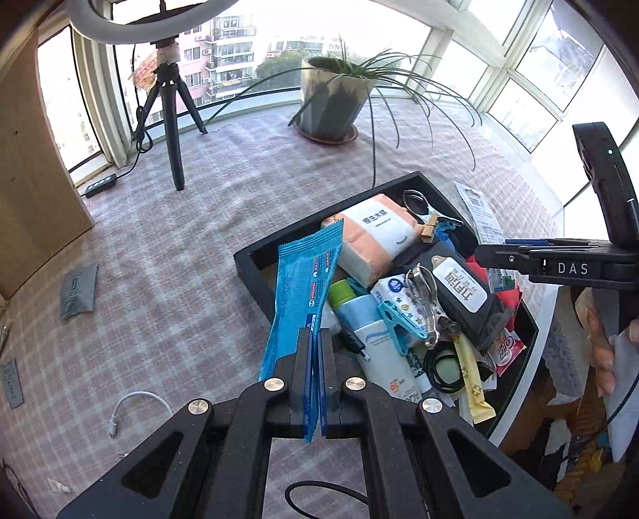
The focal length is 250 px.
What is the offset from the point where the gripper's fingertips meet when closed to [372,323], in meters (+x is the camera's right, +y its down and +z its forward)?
(0.047, 0.011, 0.071)

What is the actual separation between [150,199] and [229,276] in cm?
17.1

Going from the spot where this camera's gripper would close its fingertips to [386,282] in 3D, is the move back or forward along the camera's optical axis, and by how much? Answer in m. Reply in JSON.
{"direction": "forward", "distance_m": 0.088}

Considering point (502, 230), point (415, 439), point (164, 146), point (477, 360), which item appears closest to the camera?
point (415, 439)

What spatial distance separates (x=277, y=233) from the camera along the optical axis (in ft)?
0.789

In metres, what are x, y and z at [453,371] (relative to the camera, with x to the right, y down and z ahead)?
(0.133, 0.099, 0.197)

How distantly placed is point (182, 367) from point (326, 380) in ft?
0.635

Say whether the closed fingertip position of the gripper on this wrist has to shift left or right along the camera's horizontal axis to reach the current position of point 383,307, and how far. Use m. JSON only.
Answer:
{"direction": "right", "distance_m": 0.058}

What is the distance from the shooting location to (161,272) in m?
0.239

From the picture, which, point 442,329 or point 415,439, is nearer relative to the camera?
point 415,439

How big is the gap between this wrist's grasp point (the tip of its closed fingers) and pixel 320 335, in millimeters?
24

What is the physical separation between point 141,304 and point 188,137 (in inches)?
11.52

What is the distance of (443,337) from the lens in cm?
21.0

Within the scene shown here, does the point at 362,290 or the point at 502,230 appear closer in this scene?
the point at 362,290

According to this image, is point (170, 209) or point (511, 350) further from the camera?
point (170, 209)

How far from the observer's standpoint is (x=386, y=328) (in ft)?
0.662

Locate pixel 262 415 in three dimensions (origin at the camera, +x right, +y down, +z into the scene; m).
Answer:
(-0.015, 0.042, 0.061)

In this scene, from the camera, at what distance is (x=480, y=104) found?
2.656 feet

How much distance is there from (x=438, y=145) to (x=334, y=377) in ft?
2.022

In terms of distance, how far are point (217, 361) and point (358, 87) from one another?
15.95 inches

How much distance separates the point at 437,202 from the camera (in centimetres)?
32.9

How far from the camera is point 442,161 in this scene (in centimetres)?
46.5

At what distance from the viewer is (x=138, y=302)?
218mm

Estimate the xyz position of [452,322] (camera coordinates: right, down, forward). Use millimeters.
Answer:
(124, 49, 197)

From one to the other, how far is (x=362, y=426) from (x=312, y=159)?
37.3cm

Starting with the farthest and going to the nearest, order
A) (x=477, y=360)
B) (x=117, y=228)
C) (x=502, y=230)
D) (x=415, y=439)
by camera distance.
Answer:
(x=502, y=230), (x=117, y=228), (x=477, y=360), (x=415, y=439)

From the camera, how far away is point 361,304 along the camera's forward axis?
20.9 cm
